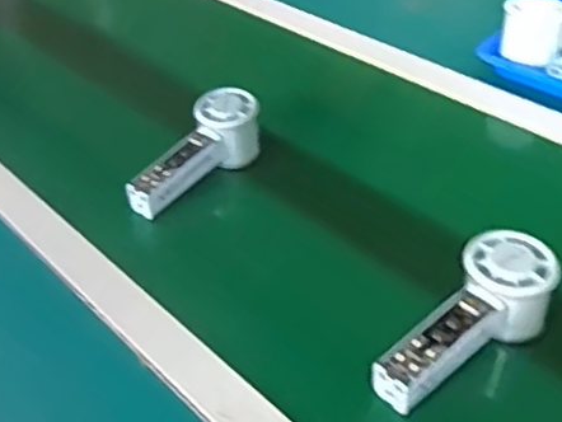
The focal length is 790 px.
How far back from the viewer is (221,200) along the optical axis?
807mm

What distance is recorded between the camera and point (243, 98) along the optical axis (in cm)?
75.3

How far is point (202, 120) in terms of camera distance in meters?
0.742

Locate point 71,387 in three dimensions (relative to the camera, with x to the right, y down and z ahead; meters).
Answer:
(-0.184, 0.155, 0.689)

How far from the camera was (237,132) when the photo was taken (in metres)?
0.747

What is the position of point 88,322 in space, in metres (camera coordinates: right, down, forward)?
(-0.169, 0.098, 0.686)

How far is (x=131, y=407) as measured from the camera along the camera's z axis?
694 millimetres

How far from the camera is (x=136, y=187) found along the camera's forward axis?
0.693 m

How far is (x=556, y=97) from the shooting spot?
0.837 m

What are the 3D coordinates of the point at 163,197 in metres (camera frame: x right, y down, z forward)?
(-0.106, -0.012, 0.707)

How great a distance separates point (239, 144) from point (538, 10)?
0.348 metres

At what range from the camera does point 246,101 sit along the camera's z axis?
2.464 feet

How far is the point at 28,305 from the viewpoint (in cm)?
68.4
